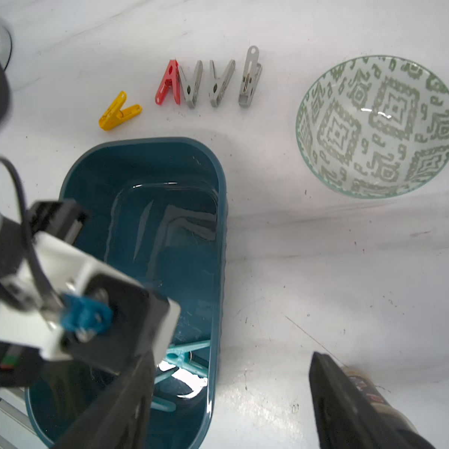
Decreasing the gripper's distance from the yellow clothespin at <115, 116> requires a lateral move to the left.
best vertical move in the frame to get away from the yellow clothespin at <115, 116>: down
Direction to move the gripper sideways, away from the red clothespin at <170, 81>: right.
